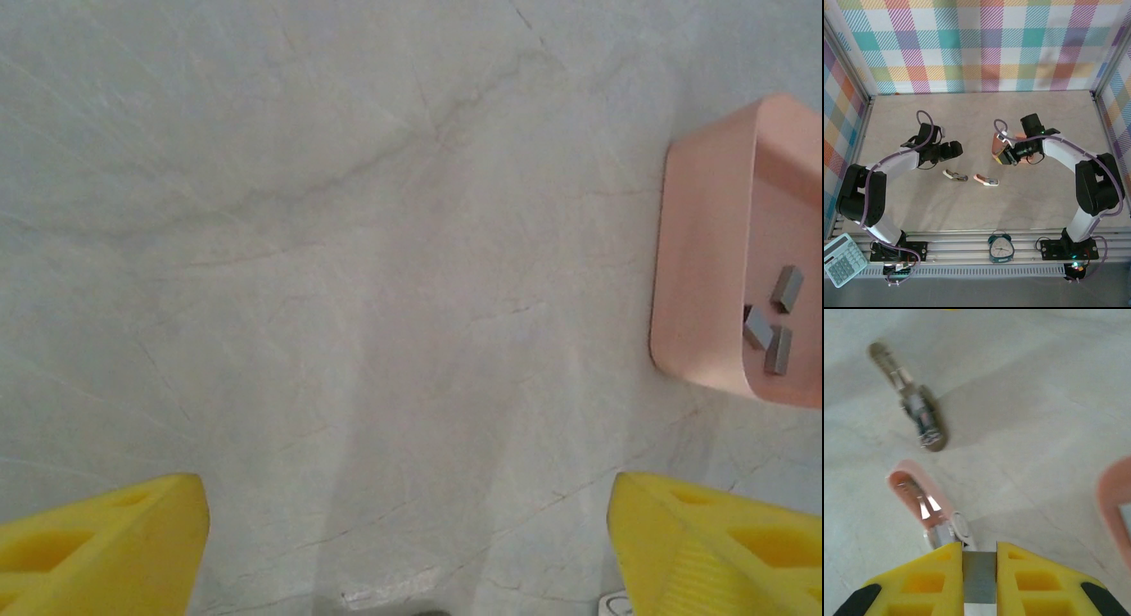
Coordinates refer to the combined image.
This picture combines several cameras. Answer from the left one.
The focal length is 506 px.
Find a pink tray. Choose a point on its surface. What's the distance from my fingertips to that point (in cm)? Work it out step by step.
Where the fingertips would meet: at (407, 500), depth ≈ 9.3 cm
Pink tray: at (707, 256), depth ≈ 21.1 cm
Forward = object depth - fingertip depth = 21.1 - 9.3 = 11.8 cm
Right of the fingertips ≈ 12.7 cm
Down from the fingertips ≈ -5.8 cm
Distance = √(forward² + right² + down²) = √(11.8² + 12.7² + (-5.8)²) = 18.3 cm
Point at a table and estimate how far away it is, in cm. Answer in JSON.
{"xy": [320, 256], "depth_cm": 15.7}
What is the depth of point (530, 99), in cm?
20.0
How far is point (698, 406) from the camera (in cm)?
25.2
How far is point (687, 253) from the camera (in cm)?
22.1
